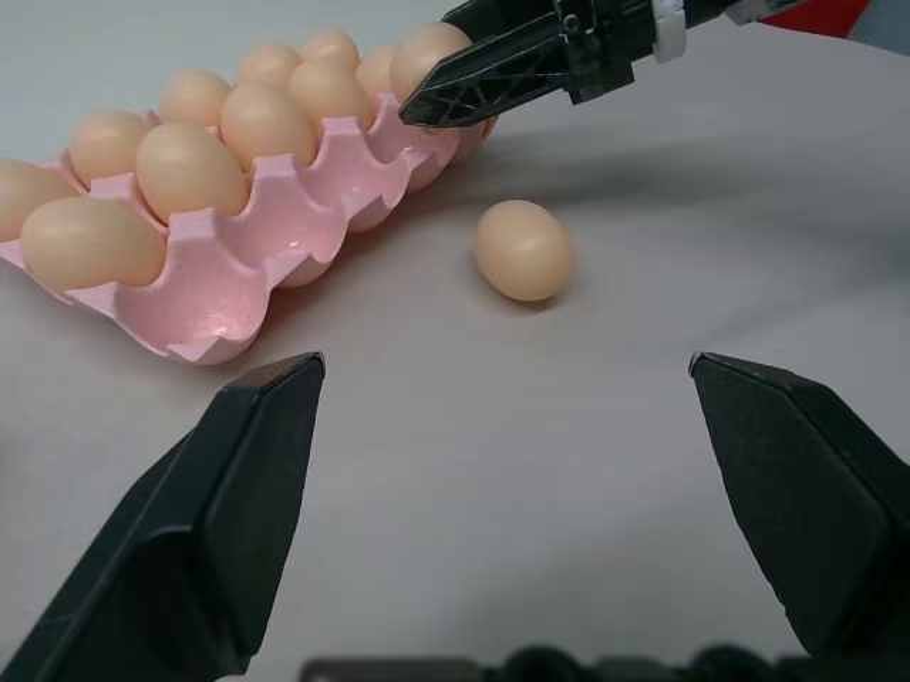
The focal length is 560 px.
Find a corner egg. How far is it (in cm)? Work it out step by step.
Position in the image: (105, 138)
Opposite edges: (72, 134), (134, 160)
Apparent size = sqrt((134 - 72)^2 + (160 - 134)^2) = 67 px
Physical size ≈ 2.8 cm
Distance from the camera = focal length * physical size / apparent size = 560 * 2.8 / 67 = 23.4 cm
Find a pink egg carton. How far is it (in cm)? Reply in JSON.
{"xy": [201, 316], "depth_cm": 20.5}
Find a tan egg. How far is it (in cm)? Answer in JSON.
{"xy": [83, 242], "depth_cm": 18.5}
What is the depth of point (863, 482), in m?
0.06
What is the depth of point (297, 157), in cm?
24.6
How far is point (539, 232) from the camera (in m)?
0.22
